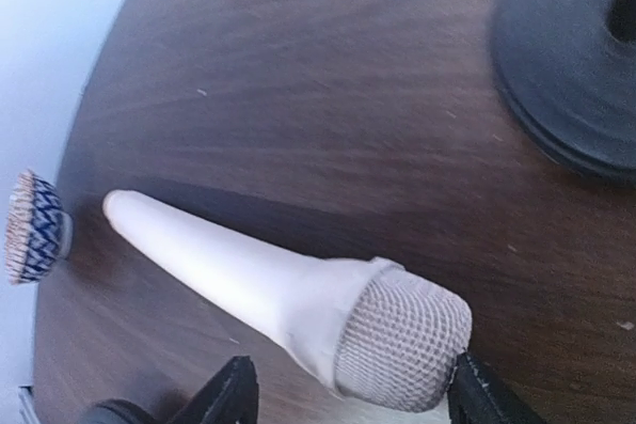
The patterned bowl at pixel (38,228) lies roughly 30 centimeters from the fingertips.
Depth aside, aligning with the microphone needs a move of 1 centimeter right and 1 centimeter up.
The camera sees the microphone at a depth of 9 centimeters.
